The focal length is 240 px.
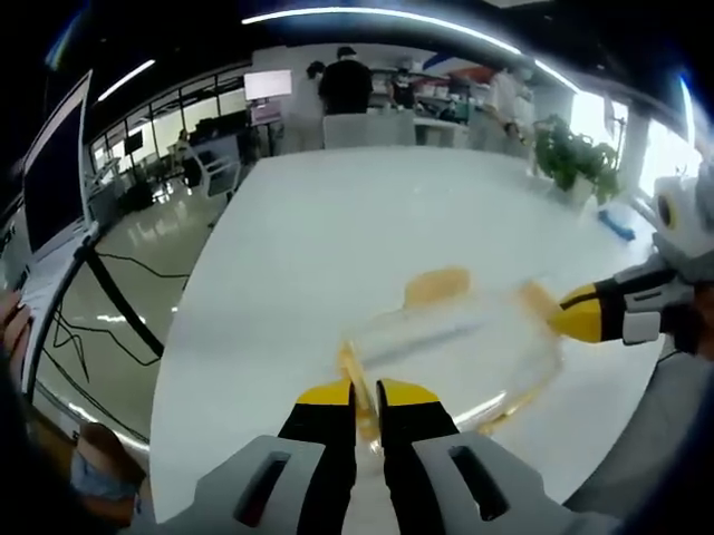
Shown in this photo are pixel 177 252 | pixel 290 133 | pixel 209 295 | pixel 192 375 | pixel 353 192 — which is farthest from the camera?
pixel 290 133

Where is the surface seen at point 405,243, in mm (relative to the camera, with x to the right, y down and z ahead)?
(68, -41, 382)

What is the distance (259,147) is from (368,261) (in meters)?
3.59

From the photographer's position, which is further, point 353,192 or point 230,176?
point 230,176

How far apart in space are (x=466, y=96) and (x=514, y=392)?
481.0cm

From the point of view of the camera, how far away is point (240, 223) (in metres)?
0.47

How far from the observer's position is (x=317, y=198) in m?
0.54

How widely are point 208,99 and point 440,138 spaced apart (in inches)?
168.56

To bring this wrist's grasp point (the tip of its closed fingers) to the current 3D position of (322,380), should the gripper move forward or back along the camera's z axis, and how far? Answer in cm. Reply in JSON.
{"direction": "forward", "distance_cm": 8.3}

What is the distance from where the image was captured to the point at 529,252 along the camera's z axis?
0.36 m

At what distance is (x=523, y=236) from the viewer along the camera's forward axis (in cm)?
40.1

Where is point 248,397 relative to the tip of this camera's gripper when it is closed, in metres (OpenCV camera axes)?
(-0.112, 0.077, 0.064)

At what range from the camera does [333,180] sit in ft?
2.14

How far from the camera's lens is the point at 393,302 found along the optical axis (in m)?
0.28

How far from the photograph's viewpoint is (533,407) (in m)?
0.16

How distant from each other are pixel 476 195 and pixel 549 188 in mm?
464

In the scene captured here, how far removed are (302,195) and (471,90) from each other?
14.913ft

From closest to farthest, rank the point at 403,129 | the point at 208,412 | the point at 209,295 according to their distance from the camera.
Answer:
the point at 208,412 → the point at 209,295 → the point at 403,129

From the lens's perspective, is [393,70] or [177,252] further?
[393,70]

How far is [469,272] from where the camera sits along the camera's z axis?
0.32m

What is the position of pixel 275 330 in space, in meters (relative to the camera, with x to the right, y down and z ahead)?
(-0.103, 0.072, 0.255)

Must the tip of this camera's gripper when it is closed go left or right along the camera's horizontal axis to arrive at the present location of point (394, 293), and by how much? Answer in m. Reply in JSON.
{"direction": "right", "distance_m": 0.041}

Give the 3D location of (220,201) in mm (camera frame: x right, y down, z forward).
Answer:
(-1907, -893, 2642)

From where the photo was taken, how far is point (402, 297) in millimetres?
292

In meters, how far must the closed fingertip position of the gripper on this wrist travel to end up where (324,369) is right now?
0.11

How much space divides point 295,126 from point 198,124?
90.96 inches

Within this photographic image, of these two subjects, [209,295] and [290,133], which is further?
[290,133]
